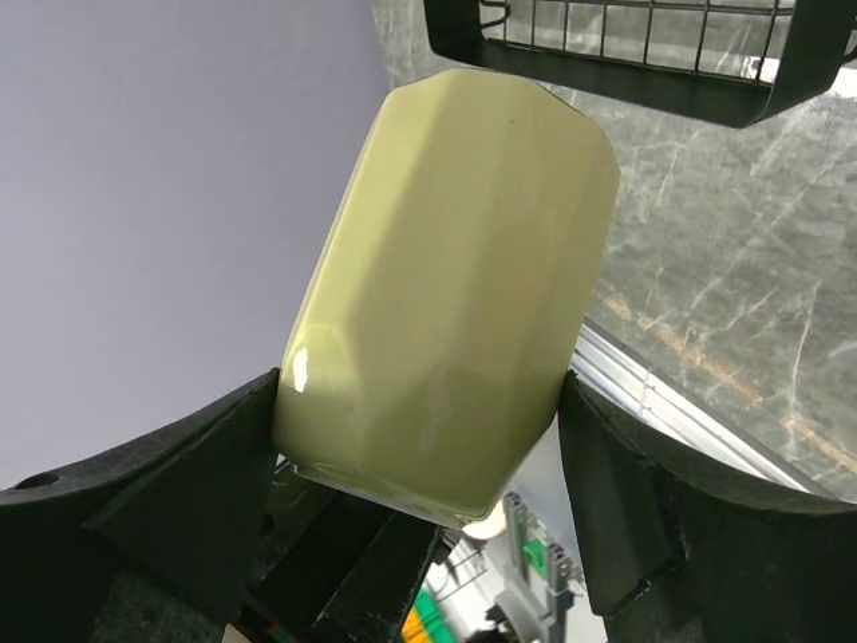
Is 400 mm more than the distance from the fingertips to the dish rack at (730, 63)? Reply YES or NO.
YES.
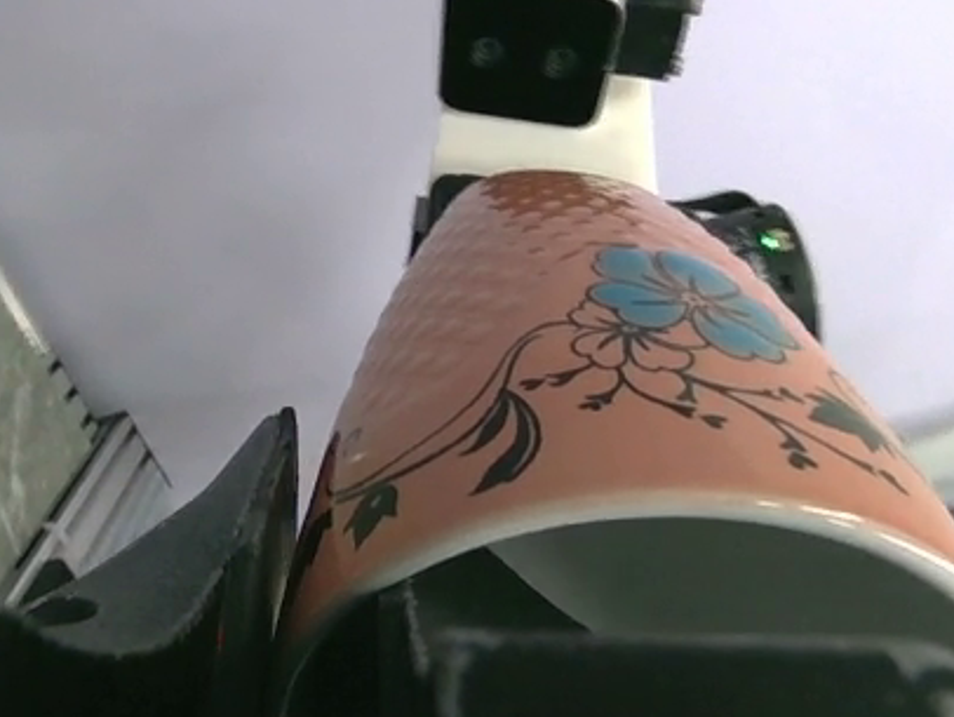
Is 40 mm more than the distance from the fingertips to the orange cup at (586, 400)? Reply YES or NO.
NO.
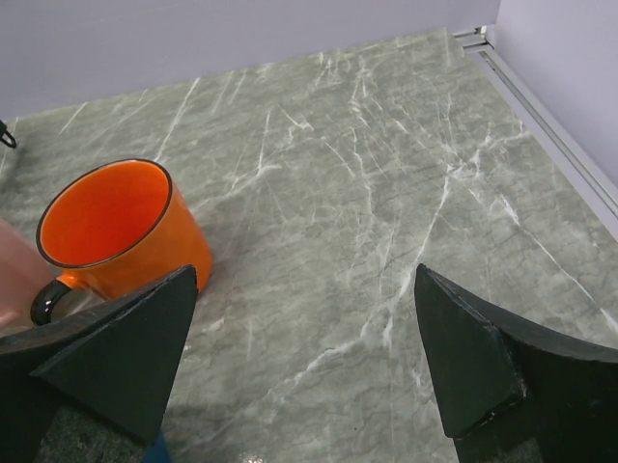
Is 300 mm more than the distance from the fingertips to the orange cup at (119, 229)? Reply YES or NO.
YES.
